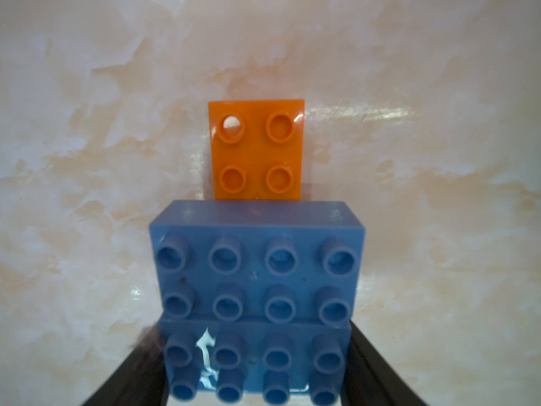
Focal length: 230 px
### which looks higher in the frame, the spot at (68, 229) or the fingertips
the spot at (68, 229)

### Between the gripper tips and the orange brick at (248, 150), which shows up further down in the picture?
the gripper tips

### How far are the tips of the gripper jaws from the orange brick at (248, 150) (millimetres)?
around 69 mm

